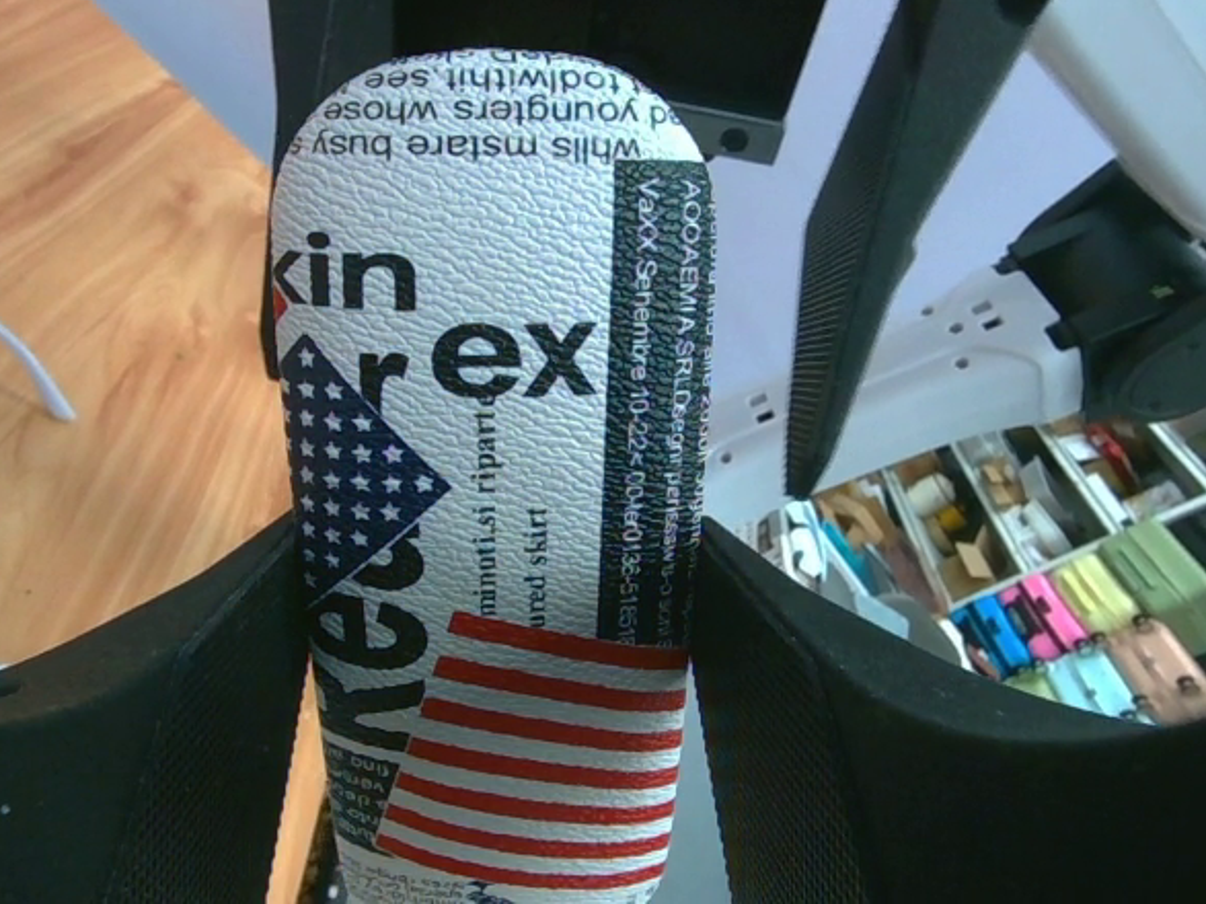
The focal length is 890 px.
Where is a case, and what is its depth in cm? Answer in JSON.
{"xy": [1167, 679], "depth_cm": 337.6}
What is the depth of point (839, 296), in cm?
14.5
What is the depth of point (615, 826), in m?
0.125
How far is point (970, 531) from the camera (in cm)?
429.6
